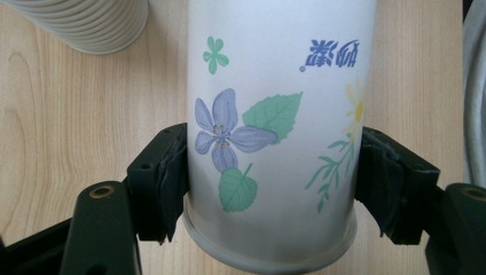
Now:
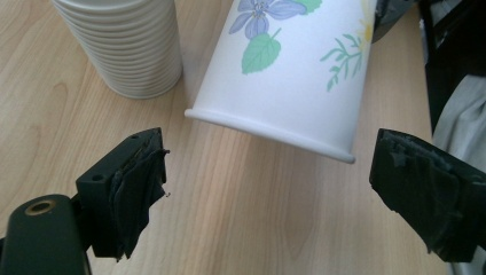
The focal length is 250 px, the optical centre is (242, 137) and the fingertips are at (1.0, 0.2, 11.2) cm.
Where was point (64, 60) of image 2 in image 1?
[5, 21]
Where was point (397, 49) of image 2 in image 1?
out of view
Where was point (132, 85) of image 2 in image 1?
[98, 41]
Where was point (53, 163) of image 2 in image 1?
[45, 145]
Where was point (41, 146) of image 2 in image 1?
[26, 129]
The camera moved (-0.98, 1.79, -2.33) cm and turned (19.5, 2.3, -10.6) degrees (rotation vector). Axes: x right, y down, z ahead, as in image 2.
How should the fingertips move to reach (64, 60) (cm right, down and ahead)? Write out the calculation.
In image 1: (5, 21)
Lens distortion: small
Corrected for the turn = (5, 21) rotated by (-19.5, -2.3, 10.6) degrees = (31, 73)
Shift in x = 31 − 64 = -33 px
Pixels from centre = 31 − 242 = -211 px
Depth = (focal length × move right − pixels from centre × move ahead) / shift = (250 × (-0.98) − (-211) × (-2.33)) / (-33) = (-245 − 491.63) / (-33) = -736.63 / (-33) = 22.3 cm
Right of the camera ≈ -16.1 cm
Down from the camera ≈ -7.0 cm
Offset = (right, down, depth) − fingertips = (-16.1, -7.0, 22.3) − (1.0, 0.2, 11.2) = (-17.1, -7.2, 11.1) cm
Between the fingers? no
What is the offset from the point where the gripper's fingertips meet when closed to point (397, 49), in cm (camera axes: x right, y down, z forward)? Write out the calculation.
In image 1: out of view, so can't triangulate
Depth by eye ≈ 28.3 cm
Right of the camera ≈ 17.7 cm
Down from the camera ≈ -10.0 cm
Offset = (right, down, depth) − fingertips = (17.7, -10.0, 28.3) − (1.0, 0.2, 11.2) = (16.7, -10.2, 17.1) cm
Between the fingers? no
